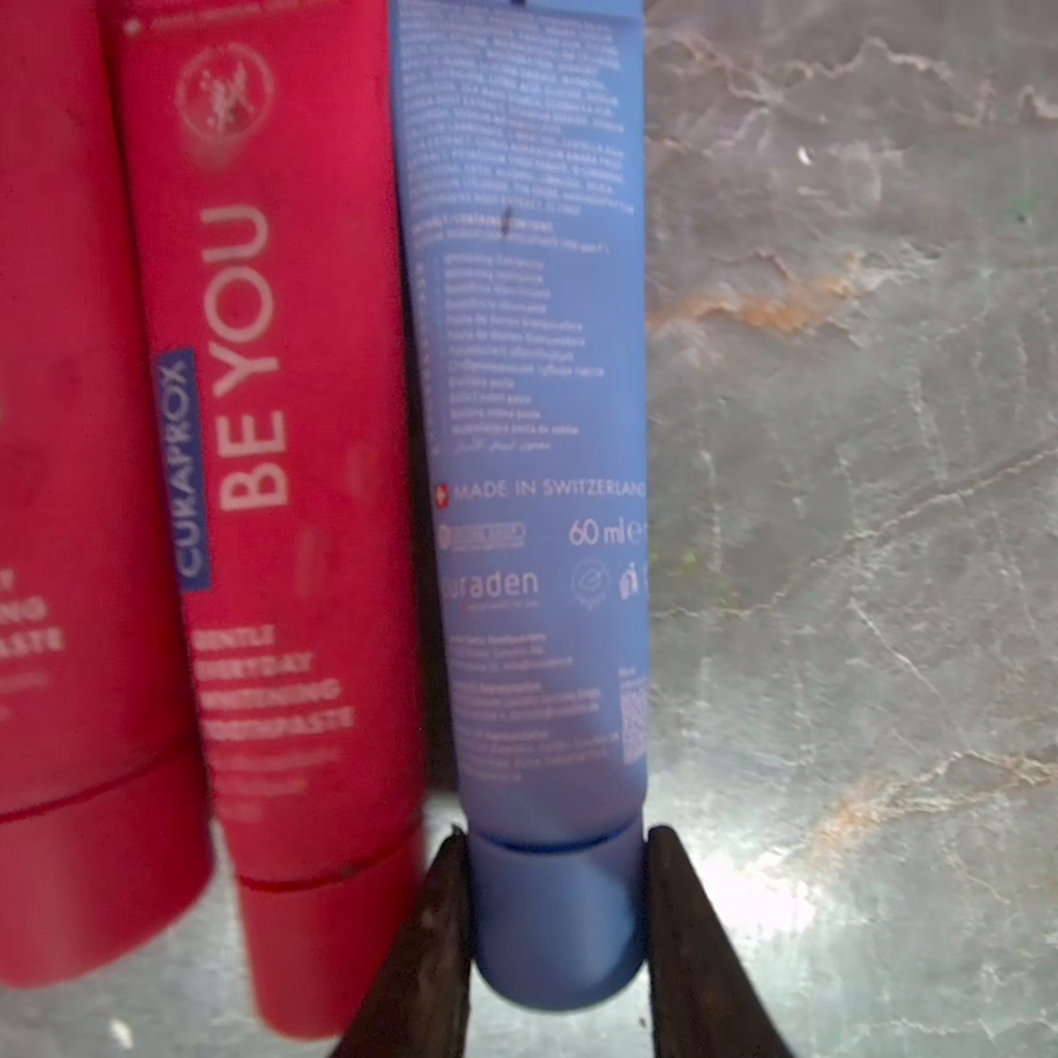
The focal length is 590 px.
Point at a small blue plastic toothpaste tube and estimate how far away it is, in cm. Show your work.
Pixel: (518, 82)
Opposite edges: (433, 505), (645, 503)
Span in the image = sqrt((645 - 433)^2 + (505 - 503)^2) = 212 px
Real span ≈ 3.3 cm
Distance = focal length * real span / span in the image = 590 * 3.3 / 212 = 9.2 cm
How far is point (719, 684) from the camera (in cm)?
11.9
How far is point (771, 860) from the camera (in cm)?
12.4
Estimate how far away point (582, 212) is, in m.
0.089
